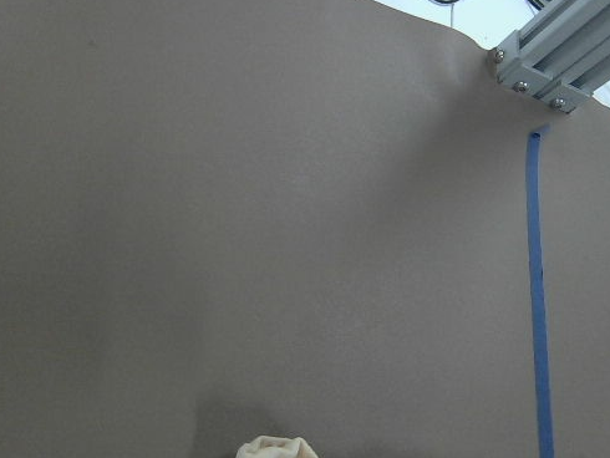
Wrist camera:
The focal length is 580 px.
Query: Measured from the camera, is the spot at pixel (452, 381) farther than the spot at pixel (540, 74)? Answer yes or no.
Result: no
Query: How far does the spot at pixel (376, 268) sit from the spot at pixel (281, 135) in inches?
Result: 3.5
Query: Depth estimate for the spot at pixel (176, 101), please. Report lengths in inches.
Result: 11.6
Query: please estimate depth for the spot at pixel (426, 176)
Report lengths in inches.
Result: 13.6
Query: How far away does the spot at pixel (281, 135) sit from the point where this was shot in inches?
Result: 12.4
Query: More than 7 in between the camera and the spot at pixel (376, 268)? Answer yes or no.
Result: yes
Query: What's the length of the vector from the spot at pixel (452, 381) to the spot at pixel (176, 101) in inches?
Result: 8.0
